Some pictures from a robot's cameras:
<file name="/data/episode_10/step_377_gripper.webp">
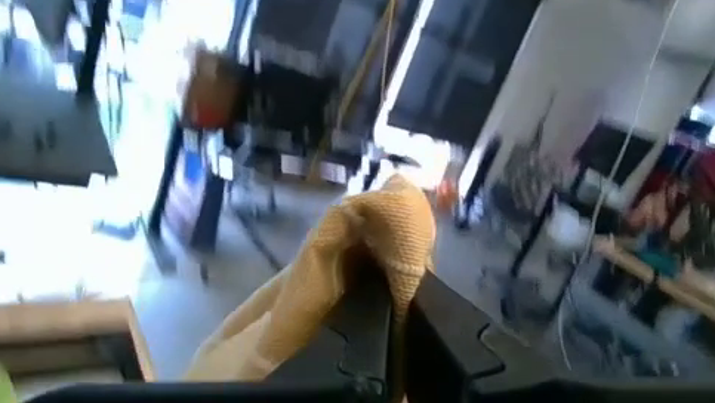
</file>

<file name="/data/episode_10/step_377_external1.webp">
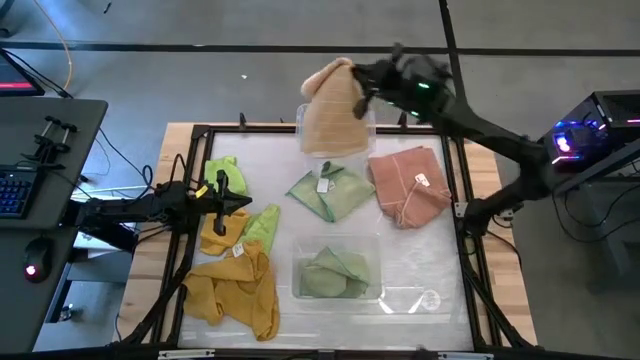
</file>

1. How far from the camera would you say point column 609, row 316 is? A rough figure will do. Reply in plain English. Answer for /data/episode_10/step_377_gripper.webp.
Roughly 2.81 m from the viewpoint.
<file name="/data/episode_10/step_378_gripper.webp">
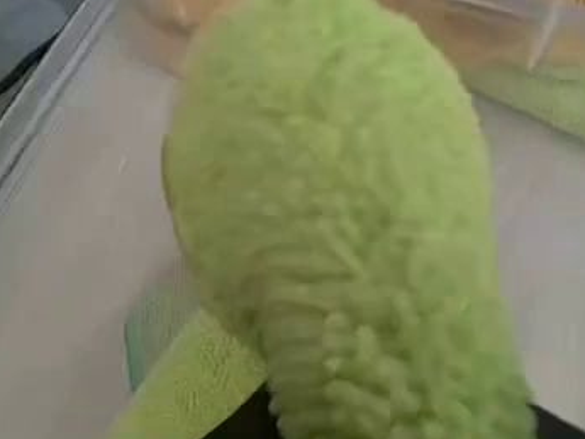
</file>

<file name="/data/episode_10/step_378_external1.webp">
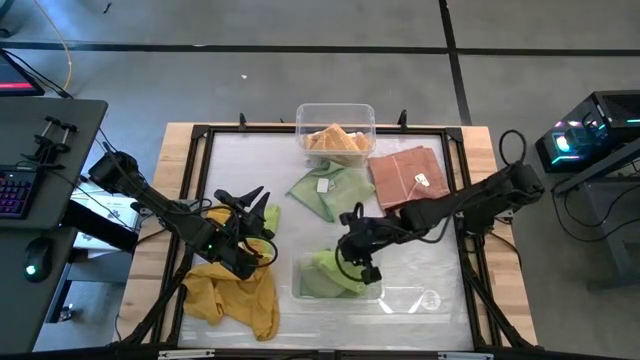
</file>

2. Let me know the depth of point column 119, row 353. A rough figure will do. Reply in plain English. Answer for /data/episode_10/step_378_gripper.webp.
0.27 m from the camera.
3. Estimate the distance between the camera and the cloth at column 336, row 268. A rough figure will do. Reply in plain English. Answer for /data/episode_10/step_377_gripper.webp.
Somewhere near 0.10 m.
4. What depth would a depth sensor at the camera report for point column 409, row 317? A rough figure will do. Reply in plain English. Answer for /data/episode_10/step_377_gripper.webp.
Roughly 0.09 m from the viewpoint.
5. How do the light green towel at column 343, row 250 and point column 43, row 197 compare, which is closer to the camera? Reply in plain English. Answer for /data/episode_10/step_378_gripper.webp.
Going with the light green towel at column 343, row 250.
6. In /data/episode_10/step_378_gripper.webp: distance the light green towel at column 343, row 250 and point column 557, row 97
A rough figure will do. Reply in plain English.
0.30 m
